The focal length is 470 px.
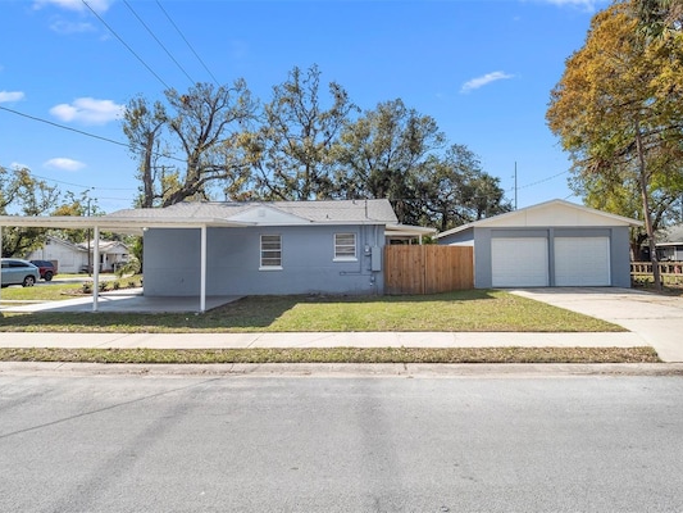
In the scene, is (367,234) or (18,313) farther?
(367,234)

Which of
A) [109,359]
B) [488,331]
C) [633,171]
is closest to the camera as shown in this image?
[109,359]

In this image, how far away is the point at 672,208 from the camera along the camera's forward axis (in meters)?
33.7

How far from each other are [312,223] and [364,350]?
9469 millimetres

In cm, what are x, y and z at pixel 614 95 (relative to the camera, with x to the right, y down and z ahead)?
(1019, -601, 1730)

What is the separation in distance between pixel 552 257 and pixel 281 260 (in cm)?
1146

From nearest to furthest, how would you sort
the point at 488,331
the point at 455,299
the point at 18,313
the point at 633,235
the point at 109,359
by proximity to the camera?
1. the point at 109,359
2. the point at 488,331
3. the point at 18,313
4. the point at 455,299
5. the point at 633,235

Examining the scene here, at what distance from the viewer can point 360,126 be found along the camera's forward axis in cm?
3457

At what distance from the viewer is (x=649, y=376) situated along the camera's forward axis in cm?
652

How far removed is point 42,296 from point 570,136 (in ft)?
74.0

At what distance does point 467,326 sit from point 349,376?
13.6ft

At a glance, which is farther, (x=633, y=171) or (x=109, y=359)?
(x=633, y=171)

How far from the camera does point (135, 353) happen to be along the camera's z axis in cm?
779

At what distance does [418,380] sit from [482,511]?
333 centimetres

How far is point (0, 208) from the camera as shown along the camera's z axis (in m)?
37.2

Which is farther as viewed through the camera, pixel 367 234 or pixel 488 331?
pixel 367 234

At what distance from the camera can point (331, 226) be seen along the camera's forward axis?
17.0 metres

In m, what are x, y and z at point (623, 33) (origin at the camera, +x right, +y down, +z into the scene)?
(10.62, -8.38, 17.45)

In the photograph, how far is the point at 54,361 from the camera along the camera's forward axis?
24.3 feet

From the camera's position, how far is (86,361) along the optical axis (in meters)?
7.40

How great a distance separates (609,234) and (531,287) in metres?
4.27

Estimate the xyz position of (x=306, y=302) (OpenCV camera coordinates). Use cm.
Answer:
(-111, 146, 1504)

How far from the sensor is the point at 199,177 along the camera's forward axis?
31.7 metres
